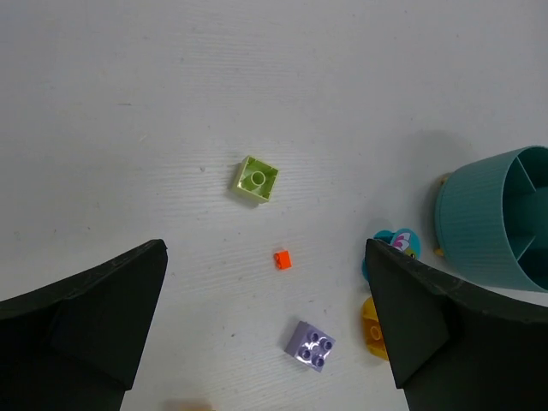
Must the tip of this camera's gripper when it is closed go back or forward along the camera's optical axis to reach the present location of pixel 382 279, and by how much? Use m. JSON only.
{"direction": "back", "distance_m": 0.022}

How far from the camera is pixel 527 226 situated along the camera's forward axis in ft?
1.055

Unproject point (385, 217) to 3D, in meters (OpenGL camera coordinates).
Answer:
(0.120, -0.008, -0.369)

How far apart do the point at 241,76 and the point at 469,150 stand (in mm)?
315

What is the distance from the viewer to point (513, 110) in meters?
0.487

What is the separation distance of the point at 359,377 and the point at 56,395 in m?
0.312

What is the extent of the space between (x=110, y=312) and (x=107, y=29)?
271mm

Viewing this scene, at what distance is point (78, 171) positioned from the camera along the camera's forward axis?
0.258 metres

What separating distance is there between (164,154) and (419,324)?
0.247 meters

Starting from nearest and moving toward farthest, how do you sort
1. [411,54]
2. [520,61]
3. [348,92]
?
1. [348,92]
2. [411,54]
3. [520,61]

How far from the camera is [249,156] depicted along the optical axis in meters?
0.292

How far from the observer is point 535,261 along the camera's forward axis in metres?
0.367

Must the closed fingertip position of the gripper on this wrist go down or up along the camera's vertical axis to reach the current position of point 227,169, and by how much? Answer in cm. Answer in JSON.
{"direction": "up", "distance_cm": 5.4}

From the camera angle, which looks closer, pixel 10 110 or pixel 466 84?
pixel 10 110

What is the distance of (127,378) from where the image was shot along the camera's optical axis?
0.370 feet

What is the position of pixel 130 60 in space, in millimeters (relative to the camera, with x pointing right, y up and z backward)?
(-125, 128, -284)

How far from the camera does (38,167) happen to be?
0.814 ft

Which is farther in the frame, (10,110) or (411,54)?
(411,54)

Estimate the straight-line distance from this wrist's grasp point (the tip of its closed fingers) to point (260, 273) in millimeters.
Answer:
162

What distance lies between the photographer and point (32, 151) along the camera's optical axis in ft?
0.814

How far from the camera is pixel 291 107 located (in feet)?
1.115

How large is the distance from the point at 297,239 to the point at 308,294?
0.176 feet

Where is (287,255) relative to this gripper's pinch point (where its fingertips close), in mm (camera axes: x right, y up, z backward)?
(16, -26, -161)

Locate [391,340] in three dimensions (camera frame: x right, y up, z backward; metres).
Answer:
(0.041, -0.046, -0.118)

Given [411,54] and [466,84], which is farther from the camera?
[466,84]

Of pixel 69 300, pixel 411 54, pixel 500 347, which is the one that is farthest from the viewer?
pixel 411 54
